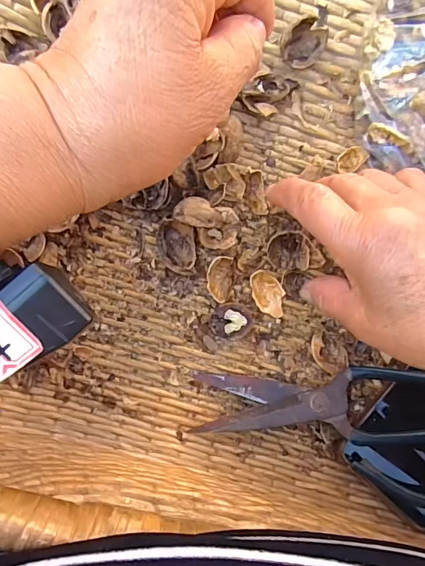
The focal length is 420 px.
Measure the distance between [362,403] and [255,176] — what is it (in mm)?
178

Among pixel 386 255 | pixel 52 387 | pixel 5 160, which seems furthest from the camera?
pixel 52 387

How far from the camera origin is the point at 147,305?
291mm

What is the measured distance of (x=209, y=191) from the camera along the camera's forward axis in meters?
0.291

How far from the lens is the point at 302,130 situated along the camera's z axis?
11.69 inches

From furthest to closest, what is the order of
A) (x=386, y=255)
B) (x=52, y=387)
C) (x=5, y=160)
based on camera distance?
(x=52, y=387) → (x=386, y=255) → (x=5, y=160)

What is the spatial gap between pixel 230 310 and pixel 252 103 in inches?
5.57

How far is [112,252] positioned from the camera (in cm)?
28.8

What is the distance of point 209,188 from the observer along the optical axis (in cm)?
29.0

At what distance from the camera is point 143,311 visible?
0.954ft

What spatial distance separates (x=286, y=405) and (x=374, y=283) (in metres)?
0.116

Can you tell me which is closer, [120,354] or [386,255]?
[386,255]

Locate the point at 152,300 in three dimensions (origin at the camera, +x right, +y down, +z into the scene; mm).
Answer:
(-41, 12, 292)

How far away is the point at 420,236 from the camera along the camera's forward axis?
0.195 m

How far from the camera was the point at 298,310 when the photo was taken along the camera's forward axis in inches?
12.00

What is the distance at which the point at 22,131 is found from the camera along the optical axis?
128 mm

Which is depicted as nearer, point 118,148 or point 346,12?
point 118,148

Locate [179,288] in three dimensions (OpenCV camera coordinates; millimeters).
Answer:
(-23, 4, 293)

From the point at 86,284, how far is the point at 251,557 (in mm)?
196

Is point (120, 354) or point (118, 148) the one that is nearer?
point (118, 148)

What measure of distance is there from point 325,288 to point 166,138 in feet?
0.490

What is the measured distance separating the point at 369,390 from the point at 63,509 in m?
0.218

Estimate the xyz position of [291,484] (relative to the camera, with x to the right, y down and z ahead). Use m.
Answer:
(0.054, 0.138, 0.288)
